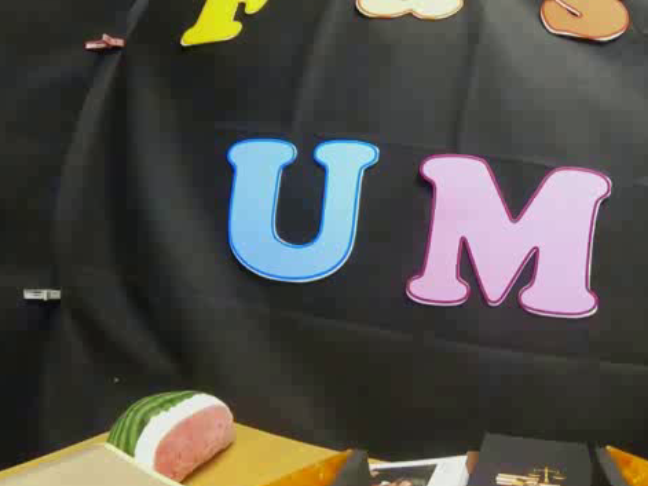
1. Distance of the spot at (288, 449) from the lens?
79.4cm
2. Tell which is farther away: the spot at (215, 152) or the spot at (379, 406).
the spot at (215, 152)
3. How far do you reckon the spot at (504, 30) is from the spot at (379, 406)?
96.8cm
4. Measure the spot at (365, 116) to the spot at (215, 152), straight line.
36.7cm
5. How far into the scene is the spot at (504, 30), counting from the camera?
84.8cm
